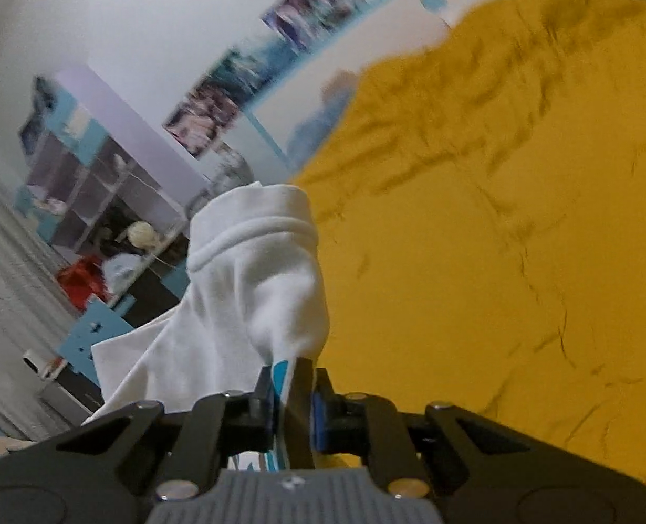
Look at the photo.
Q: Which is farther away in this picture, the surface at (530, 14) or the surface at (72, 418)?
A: the surface at (72, 418)
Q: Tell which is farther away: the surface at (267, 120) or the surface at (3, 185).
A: the surface at (3, 185)
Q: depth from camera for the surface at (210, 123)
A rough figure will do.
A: 2.0 metres
